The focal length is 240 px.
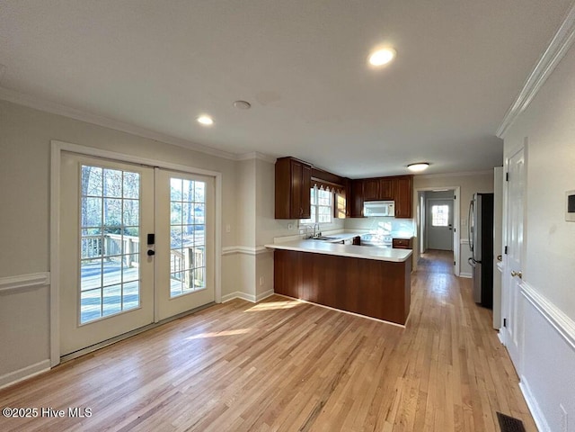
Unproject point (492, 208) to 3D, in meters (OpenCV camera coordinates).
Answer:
(3.04, -0.11, 3.56)

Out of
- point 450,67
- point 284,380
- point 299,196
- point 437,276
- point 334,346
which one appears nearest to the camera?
point 450,67

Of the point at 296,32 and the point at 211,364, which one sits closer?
the point at 296,32

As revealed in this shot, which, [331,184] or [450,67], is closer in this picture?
[450,67]

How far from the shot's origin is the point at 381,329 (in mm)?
2924

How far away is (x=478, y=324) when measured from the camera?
304 cm

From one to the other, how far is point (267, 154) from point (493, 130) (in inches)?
114

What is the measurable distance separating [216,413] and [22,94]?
2.92m

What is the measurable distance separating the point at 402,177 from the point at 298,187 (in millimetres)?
3125

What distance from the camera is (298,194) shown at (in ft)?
13.9

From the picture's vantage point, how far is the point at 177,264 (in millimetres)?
3254

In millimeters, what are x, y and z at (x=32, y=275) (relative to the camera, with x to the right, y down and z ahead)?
(-2187, 513, 2066)

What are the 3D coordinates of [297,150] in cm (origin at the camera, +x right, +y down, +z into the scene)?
(16, -99, 367)

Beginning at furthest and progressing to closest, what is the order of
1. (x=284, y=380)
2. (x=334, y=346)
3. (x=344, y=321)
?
(x=344, y=321), (x=334, y=346), (x=284, y=380)

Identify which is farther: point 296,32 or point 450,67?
point 450,67

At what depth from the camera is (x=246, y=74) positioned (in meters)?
1.65

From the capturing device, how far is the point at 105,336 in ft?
8.44

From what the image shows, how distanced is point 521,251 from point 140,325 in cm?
394

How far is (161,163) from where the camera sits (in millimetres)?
2986

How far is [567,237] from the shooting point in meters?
1.26

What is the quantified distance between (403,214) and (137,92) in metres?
5.72

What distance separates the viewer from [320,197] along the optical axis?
5.79 m

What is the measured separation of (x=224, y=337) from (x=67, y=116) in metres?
2.71
